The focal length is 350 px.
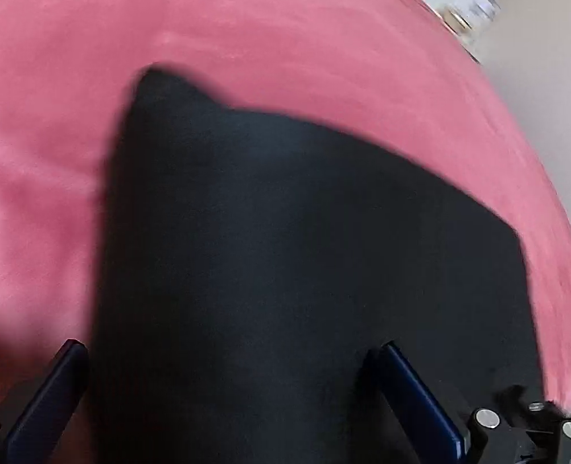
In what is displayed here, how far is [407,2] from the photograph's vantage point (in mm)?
889

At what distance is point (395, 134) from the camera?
0.280 m

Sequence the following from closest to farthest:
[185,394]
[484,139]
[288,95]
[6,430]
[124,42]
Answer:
[6,430] < [185,394] < [124,42] < [288,95] < [484,139]

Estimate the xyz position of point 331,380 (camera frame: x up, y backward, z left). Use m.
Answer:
(-0.050, -0.113, -0.017)

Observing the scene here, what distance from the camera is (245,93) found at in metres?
0.203

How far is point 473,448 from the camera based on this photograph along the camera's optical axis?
0.065 m

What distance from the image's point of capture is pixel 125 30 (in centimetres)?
17.1

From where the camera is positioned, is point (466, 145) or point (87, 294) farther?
point (466, 145)

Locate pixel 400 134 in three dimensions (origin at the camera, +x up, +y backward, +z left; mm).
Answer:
(84, -285, -101)

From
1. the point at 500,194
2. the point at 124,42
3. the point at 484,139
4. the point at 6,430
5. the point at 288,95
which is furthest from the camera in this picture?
the point at 484,139

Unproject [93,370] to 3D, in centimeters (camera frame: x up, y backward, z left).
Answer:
(-4.5, -9.4, 6.0)

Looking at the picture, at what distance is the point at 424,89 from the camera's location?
397 millimetres

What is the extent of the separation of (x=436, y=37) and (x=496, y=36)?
1.298 m

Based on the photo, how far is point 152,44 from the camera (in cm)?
17.7

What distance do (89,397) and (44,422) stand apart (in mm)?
25

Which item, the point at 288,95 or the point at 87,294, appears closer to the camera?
the point at 87,294

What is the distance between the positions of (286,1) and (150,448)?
1.259 feet

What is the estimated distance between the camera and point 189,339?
102 millimetres

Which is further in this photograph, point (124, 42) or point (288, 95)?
point (288, 95)

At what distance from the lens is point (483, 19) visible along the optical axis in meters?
1.503

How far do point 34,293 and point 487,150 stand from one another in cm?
51.8

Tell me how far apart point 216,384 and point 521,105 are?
202.7 cm
